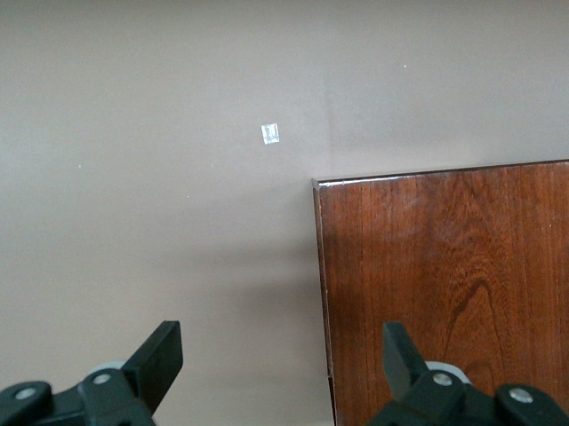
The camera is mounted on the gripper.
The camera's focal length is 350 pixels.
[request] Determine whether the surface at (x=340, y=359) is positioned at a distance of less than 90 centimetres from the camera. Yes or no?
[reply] Yes.
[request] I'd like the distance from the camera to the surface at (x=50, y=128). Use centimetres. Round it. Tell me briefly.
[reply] From the viewpoint of this photo, the surface at (x=50, y=128) is 55 centimetres away.
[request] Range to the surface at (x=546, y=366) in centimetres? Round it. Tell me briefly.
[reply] Looking through the camera, the surface at (x=546, y=366) is about 36 centimetres away.
